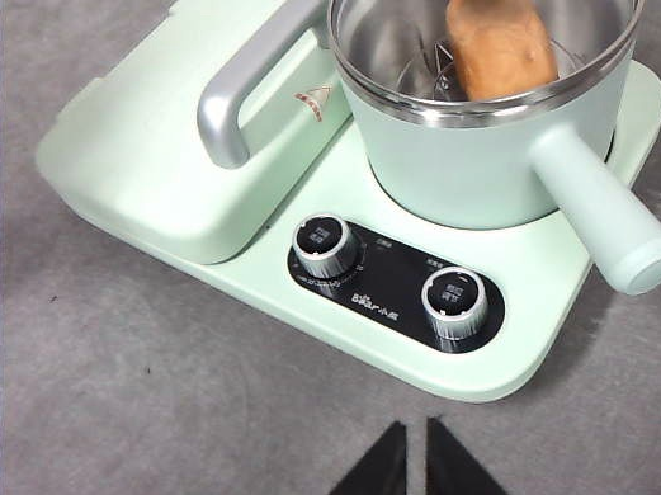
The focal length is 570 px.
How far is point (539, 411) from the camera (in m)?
0.324
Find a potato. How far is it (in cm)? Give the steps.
Pixel: (499, 45)
Edge pixels: (453, 54), (548, 32)
Span in pixels = √((548 − 453)² + (54 − 32)²) = 98 px
Real span ≈ 4.8 cm
Depth = focal length × real span ÷ span in pixels = 570 × 4.8 ÷ 98 = 27.9 cm
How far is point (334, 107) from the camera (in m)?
0.363
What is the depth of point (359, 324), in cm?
30.6
